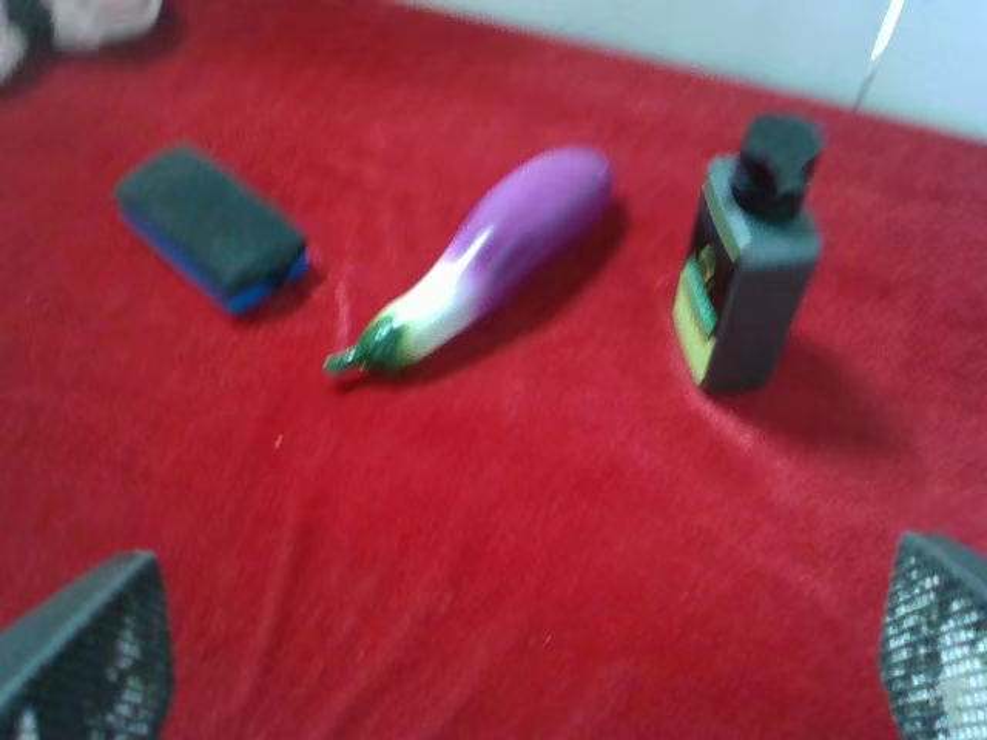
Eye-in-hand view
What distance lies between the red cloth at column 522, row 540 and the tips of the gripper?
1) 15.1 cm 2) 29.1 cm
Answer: 2
